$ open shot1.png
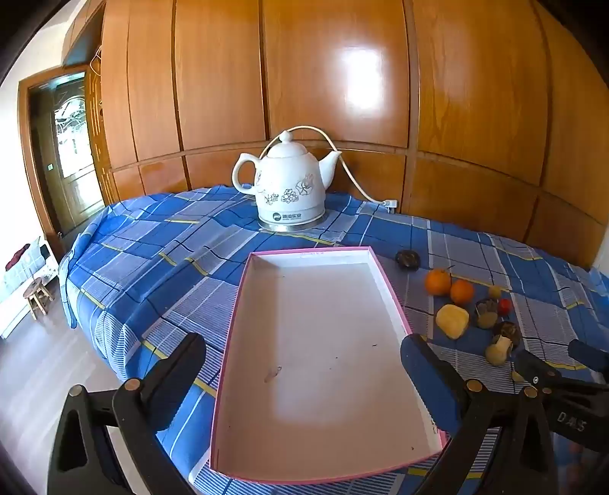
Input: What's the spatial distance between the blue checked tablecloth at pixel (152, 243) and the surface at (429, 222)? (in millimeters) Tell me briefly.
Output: Somewhere around 670 mm.
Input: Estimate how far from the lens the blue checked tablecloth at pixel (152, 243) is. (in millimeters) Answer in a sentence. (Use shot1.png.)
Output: Its depth is about 479 mm.
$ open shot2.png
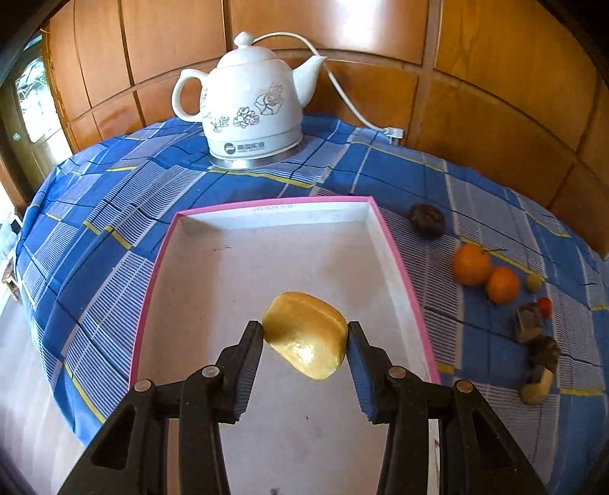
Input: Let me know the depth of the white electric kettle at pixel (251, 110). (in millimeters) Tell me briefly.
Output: Close to 237 mm.
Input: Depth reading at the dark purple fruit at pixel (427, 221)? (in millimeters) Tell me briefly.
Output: About 208 mm from the camera.
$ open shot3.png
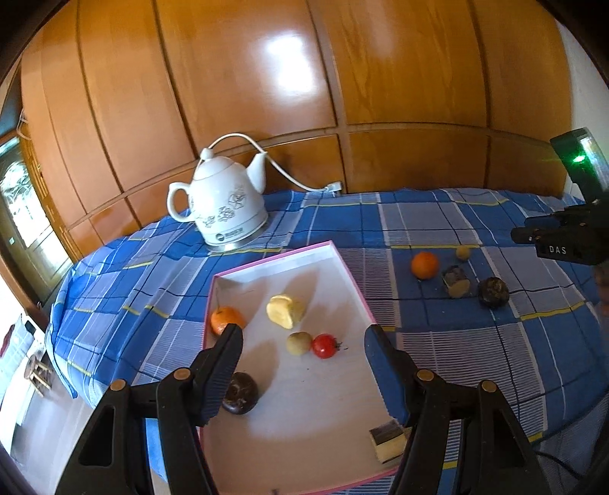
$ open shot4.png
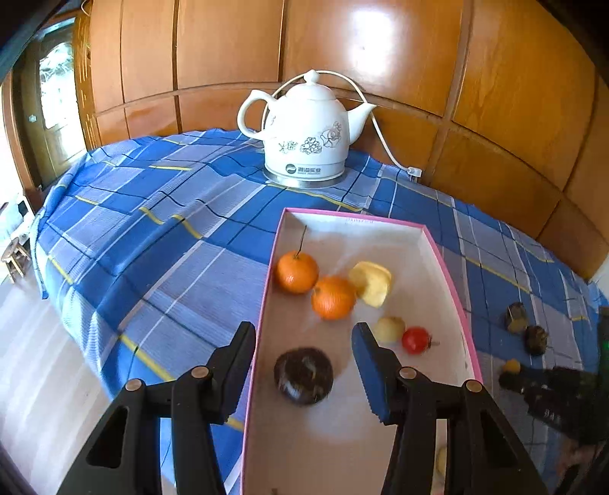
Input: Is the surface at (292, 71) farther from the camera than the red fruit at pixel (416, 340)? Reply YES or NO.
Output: YES
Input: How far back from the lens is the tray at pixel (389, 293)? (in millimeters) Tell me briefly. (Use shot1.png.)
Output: Roughly 276 mm.
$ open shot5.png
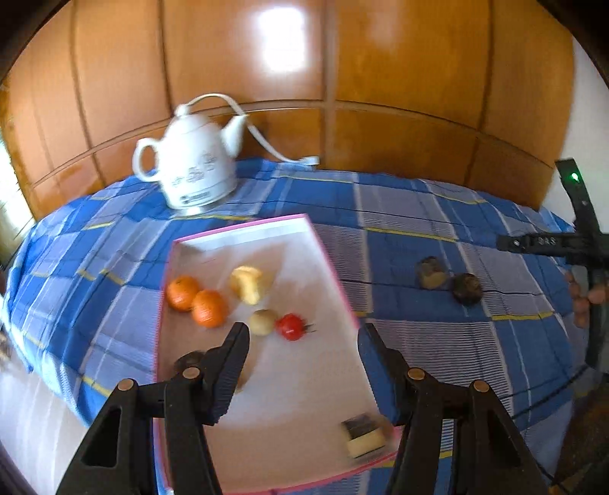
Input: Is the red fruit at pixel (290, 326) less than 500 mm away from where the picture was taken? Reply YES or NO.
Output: YES
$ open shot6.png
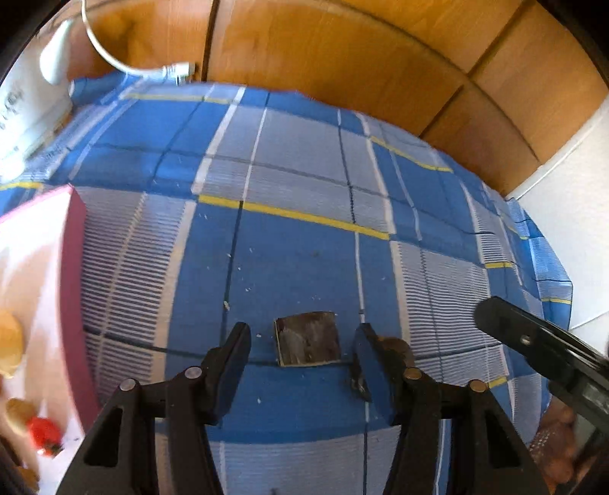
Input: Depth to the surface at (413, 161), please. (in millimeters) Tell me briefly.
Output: Roughly 289 mm.
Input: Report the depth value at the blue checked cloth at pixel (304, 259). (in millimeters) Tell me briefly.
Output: About 168 mm from the camera.
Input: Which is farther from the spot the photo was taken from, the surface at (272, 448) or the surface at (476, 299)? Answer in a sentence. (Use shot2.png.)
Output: The surface at (476, 299) is the more distant one.
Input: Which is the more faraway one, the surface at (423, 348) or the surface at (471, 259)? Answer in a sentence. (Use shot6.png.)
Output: I'd go with the surface at (471, 259).
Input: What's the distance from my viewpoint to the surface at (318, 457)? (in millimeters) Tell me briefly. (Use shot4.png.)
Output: Close to 128 mm.
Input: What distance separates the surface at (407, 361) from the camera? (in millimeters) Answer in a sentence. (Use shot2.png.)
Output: I'd say 143 mm.
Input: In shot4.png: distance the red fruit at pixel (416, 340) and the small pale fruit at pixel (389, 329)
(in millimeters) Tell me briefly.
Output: 26 mm
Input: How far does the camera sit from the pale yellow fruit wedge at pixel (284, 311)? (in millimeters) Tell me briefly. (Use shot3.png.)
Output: Close to 265 mm.
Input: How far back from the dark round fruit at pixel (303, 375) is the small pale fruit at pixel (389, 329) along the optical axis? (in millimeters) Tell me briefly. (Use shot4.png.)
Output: 32 mm.
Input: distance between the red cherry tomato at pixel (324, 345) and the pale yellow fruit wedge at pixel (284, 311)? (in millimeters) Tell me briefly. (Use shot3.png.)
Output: 66 mm or so.
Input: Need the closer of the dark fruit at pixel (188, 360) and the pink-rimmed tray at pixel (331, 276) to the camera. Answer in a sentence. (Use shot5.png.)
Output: That's the dark fruit.
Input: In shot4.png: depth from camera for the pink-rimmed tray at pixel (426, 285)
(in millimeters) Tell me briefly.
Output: Roughly 246 mm.
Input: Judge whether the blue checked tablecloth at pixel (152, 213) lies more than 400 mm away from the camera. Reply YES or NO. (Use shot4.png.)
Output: NO
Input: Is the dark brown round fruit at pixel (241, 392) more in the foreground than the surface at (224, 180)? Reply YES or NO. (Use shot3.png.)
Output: YES
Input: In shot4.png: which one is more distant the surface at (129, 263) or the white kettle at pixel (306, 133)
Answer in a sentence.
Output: I'd go with the white kettle at pixel (306, 133).
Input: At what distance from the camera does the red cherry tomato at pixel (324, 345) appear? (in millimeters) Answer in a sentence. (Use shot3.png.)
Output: The camera is 222 mm from the red cherry tomato at pixel (324, 345).
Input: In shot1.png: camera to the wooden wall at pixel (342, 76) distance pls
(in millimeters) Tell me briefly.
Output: Roughly 419 mm.
